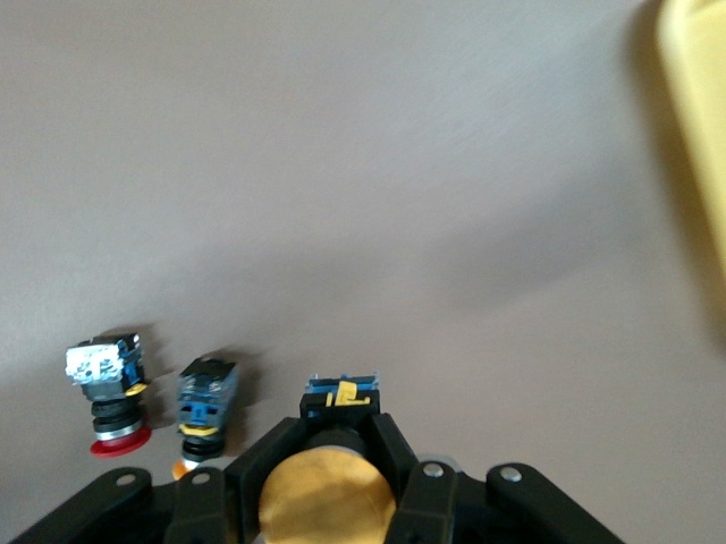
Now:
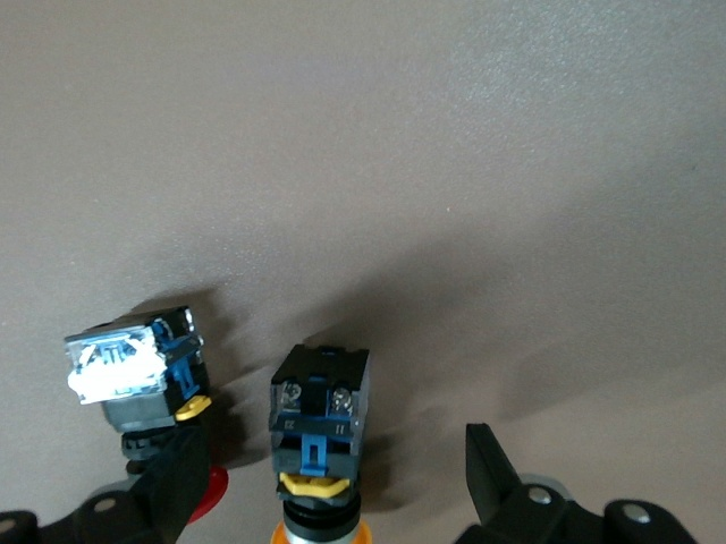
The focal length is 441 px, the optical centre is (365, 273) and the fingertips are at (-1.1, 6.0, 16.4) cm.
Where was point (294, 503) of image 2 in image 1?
[187, 441]
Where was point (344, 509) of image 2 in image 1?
[215, 444]
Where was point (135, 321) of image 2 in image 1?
[107, 340]
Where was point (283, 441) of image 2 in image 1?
[183, 407]
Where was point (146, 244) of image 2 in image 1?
[115, 297]
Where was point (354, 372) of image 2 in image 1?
[224, 373]
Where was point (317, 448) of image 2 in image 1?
[200, 410]
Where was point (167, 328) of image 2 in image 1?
[125, 345]
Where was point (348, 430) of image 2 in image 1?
[216, 402]
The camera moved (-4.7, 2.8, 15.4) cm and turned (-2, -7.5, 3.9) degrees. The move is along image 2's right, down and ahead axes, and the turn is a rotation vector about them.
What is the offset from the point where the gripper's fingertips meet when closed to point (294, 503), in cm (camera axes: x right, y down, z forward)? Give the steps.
Same point in image 1: (187, 441)
Lens distortion: small
Corrected for the turn = (187, 441) rotated by (2, 7.5, -3.9) degrees = (263, 426)
Disparity in y = 426 - 503 = -77 px
Pixels from centre = 426 - 273 = 153 px
Depth = (focal length · move down - pixels from centre · move ahead) / disparity = (441 · 2.8 - 153 · 15.4) / (-77) = (1234.8 - 2356.2) / (-77) = -1121.4 / (-77) = 14.6 cm
Right of the camera = (x - centre x) · depth / focal length = (294 - 365) · 14.6 / 441 = -2.4 cm
Down from the camera = (y - centre y) · depth / focal length = (503 - 273) · 14.6 / 441 = 7.6 cm
Offset = (right, down, depth) - fingertips = (-2.4, 7.6, 14.6) - (-1.1, 6.0, 16.4) = (-1.3, 1.6, -1.8) cm
Would closing now pinch that exact spot? maybe
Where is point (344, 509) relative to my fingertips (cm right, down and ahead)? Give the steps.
Same point in image 1: (215, 444)
Lens distortion: small
Corrected for the turn = (215, 444) rotated by (2, 7.5, -3.9) degrees = (289, 429)
Disparity in y = 429 - 509 = -80 px
Pixels from centre = 429 - 273 = 156 px
Depth = (focal length · move down - pixels from centre · move ahead) / disparity = (441 · 2.8 - 156 · 15.4) / (-80) = (1234.8 - 2402.4) / (-80) = -1167.6 / (-80) = 14.6 cm
Right of the camera = (x - centre x) · depth / focal length = (344 - 365) · 14.6 / 441 = -0.7 cm
Down from the camera = (y - centre y) · depth / focal length = (509 - 273) · 14.6 / 441 = 7.8 cm
Offset = (right, down, depth) - fingertips = (-0.7, 7.8, 14.6) - (-1.1, 6.0, 16.4) = (0.4, 1.8, -1.8) cm
Would closing now pinch that exact spot? maybe
